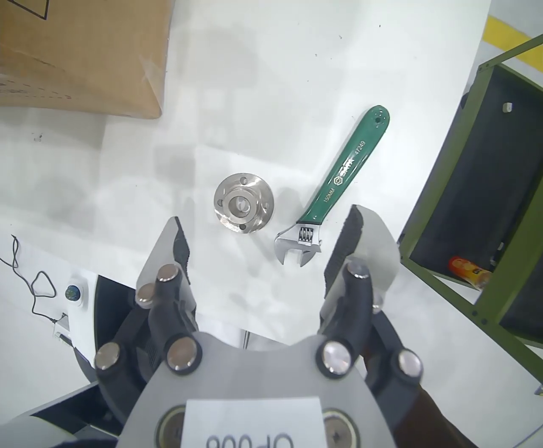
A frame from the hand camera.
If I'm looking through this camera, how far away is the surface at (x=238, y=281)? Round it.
21 cm

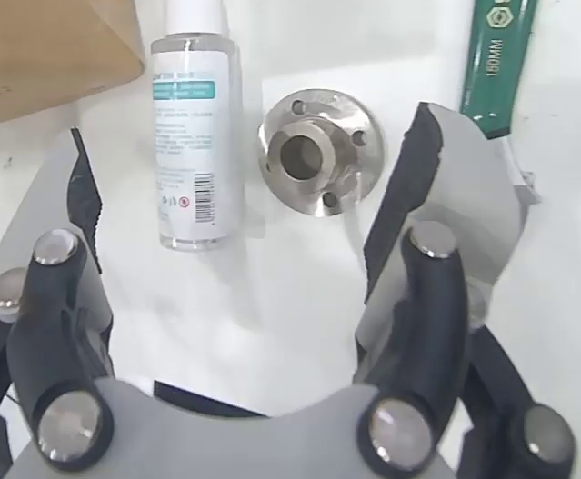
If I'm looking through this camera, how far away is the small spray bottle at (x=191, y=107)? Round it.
17 cm

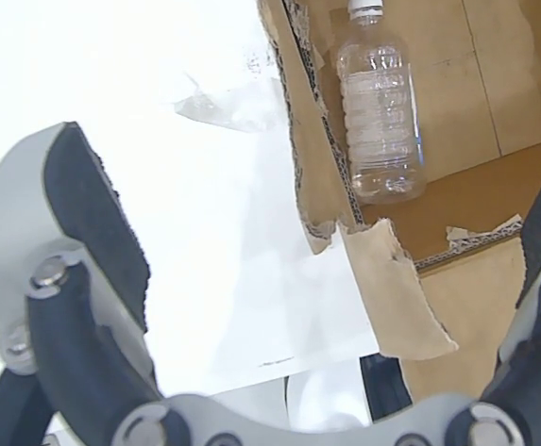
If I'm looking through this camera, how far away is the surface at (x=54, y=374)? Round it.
8 cm

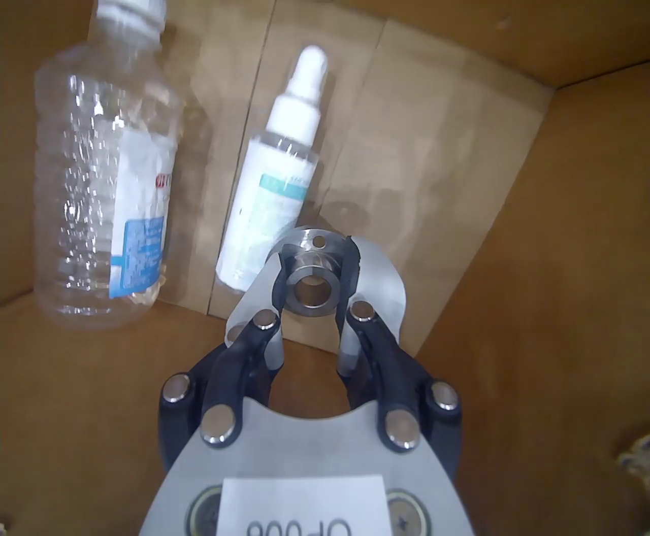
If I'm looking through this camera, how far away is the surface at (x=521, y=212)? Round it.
14 cm

